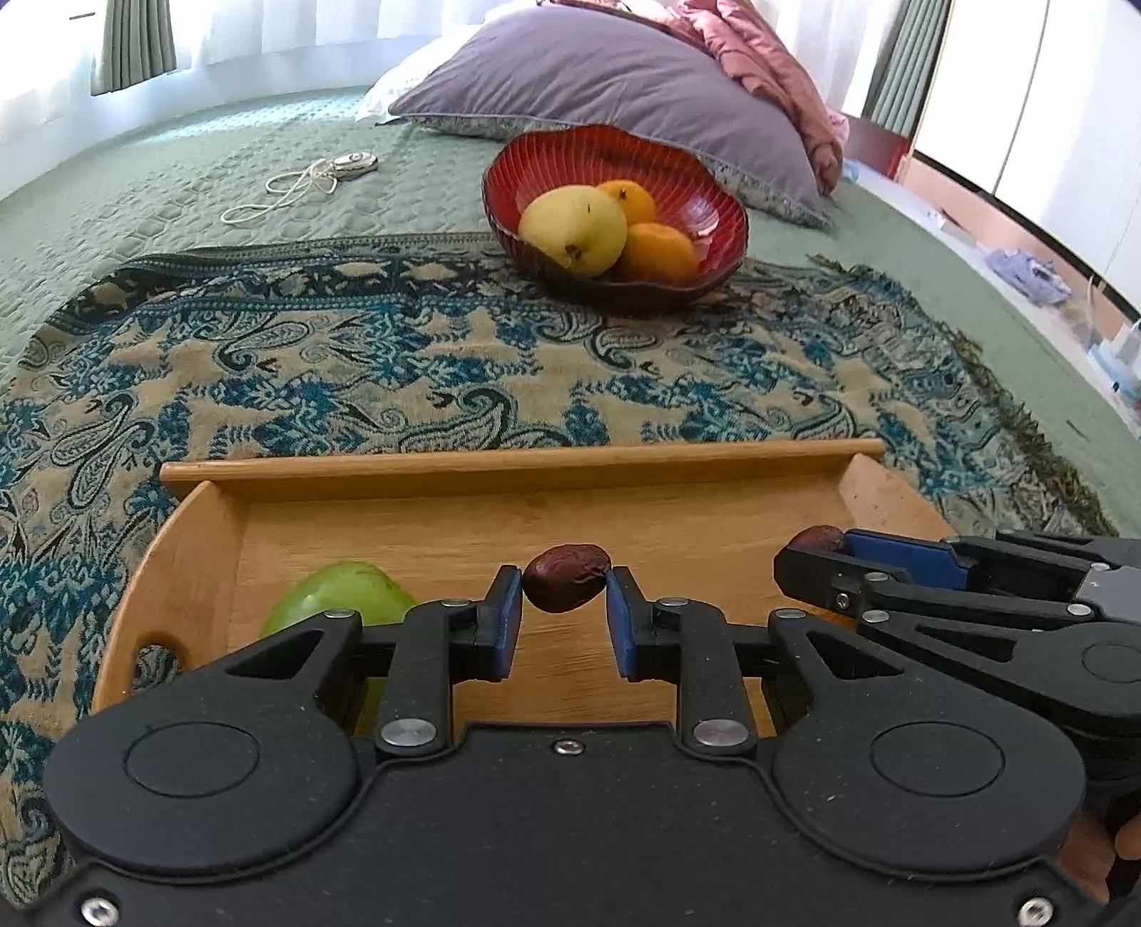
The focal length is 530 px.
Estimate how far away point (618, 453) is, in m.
0.24
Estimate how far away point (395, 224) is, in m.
0.45
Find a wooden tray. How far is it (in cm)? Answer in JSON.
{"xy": [513, 460], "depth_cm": 22.4}
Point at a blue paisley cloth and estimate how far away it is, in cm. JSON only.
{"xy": [399, 364], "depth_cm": 28.5}
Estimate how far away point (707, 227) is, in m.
0.41
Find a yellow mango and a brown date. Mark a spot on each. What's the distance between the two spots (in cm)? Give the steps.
Yellow mango: pixel (575, 229), depth ≈ 33.8 cm
Brown date: pixel (566, 585), depth ≈ 15.1 cm
Gap in the image plane ≈ 18.8 cm
Depth gap = 33.8 − 15.1 = 18.7 cm
Straight-line distance = √(gap in the image plane² + depth gap²) = √(18.8² + 18.7²) = 26.5 cm
